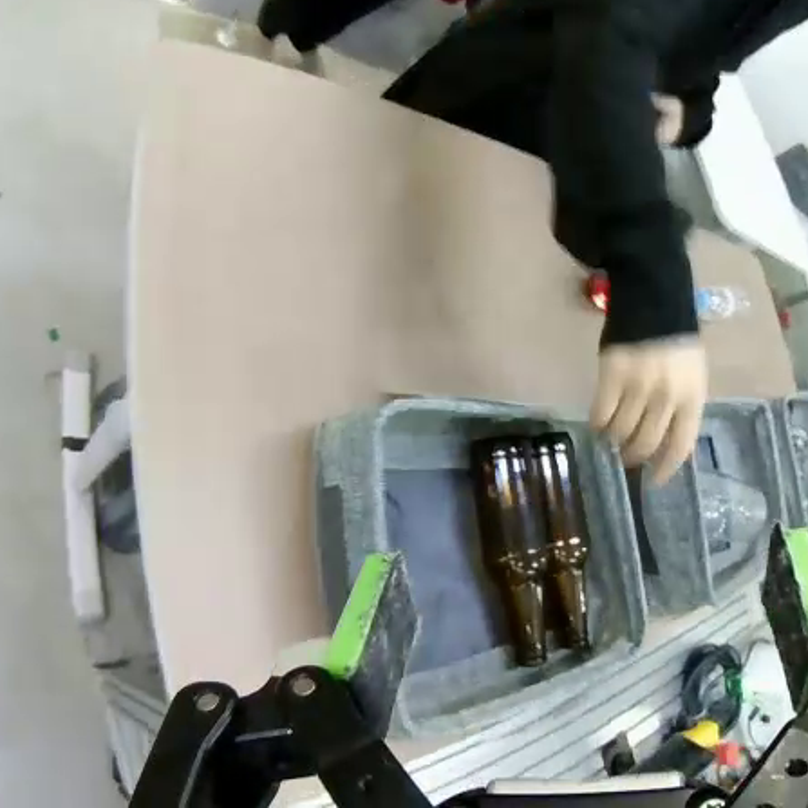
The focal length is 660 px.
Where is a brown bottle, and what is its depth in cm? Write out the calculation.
Position in the image: (508, 517)
Edges: (483, 556), (544, 547)
Size in the image = sqrt((544 - 483)^2 + (556 - 547)^2) = 62 px
True size: about 5.1 cm
Distance from the camera = focal length * true size / size in the image = 660 * 5.1 / 62 = 54.3 cm
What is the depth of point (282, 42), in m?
1.521
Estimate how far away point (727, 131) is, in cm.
147.4
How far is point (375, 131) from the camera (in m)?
0.608
